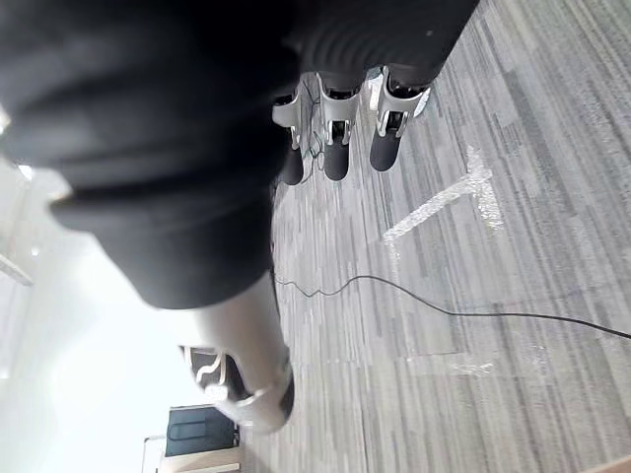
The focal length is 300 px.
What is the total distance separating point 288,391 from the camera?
3.66 inches

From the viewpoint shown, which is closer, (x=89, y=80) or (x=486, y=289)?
(x=89, y=80)

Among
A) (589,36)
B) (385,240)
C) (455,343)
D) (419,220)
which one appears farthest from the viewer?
(385,240)

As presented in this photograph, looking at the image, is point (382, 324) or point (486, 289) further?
point (382, 324)

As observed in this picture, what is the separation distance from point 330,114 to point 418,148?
3.494 ft

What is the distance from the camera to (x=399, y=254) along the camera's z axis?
1.128 meters

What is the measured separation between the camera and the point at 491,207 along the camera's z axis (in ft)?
2.593

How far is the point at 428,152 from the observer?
103.4cm

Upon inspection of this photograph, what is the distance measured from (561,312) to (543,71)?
55.6cm

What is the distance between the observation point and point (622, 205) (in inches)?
21.24

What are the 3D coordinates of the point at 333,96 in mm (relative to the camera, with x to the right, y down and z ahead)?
(12, -62, 123)

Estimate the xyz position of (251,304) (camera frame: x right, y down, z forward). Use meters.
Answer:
(-0.014, 0.015, 0.075)

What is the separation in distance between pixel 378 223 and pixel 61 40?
4.206 feet

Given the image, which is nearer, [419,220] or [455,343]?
[455,343]

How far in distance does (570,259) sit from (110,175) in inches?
31.72

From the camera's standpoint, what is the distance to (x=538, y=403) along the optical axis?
644 millimetres

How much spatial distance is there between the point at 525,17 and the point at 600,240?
1.974 feet

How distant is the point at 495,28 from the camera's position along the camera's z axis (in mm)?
830

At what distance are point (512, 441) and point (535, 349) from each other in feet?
0.754

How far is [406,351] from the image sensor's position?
1049mm

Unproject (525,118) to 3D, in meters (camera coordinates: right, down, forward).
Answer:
(0.537, -0.314, 0.730)

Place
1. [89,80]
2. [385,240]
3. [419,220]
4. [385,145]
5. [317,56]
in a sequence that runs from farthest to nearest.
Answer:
[385,240] > [419,220] > [385,145] > [317,56] > [89,80]

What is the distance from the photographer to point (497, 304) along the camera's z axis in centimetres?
75.2
